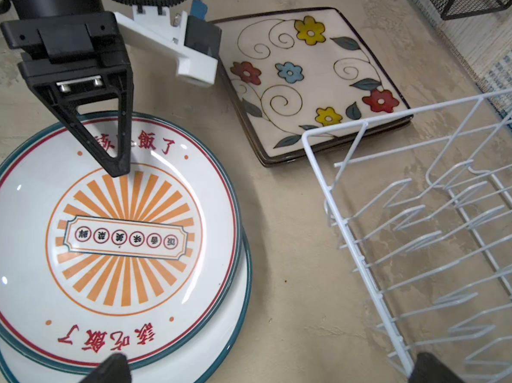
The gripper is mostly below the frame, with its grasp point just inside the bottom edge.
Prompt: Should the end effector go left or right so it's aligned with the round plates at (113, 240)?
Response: Left

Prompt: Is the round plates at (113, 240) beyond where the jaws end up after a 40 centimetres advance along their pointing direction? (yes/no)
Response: No

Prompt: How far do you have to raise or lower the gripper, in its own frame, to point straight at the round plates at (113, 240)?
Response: Down: 5.7 centimetres

